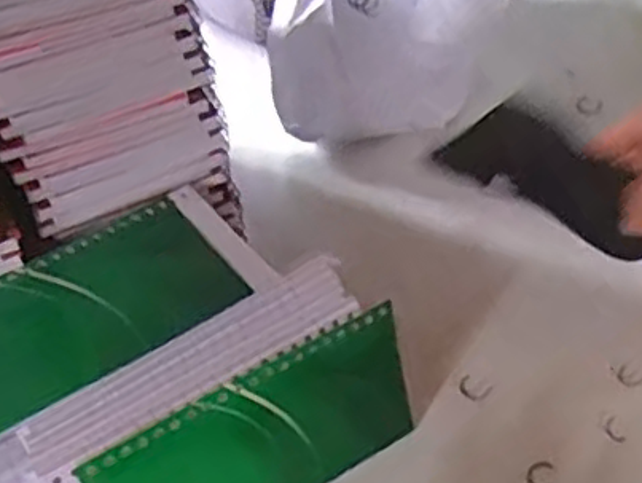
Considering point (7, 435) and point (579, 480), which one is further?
point (579, 480)

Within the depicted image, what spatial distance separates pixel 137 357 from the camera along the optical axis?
346 millimetres

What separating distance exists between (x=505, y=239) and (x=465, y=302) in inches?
1.74

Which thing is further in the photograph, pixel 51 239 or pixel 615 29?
pixel 615 29

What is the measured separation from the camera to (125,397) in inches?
13.04

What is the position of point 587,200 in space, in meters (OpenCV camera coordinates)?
(0.128, -0.020, 0.419)

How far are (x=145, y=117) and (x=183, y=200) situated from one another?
0.045 meters

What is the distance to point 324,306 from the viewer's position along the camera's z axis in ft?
1.153

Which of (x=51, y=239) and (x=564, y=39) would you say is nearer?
(x=51, y=239)

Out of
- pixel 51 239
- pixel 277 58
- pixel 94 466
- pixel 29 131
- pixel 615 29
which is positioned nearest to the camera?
pixel 94 466

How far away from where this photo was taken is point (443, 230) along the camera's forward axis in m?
0.473

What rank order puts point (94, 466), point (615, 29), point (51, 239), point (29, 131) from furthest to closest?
point (615, 29) → point (51, 239) → point (29, 131) → point (94, 466)

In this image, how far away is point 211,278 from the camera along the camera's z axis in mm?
372

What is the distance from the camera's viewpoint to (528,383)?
0.406m

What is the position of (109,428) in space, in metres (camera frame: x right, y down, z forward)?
(-0.075, 0.066, 0.321)

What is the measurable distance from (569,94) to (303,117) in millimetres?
176

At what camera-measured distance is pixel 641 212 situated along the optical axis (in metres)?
0.374

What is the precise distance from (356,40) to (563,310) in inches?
7.11

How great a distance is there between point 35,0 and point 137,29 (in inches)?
1.59

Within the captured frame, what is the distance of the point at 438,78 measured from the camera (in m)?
0.509

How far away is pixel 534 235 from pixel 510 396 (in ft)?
0.305

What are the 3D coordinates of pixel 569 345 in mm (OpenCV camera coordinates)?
(118, 49, 416)

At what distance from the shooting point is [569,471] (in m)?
0.374
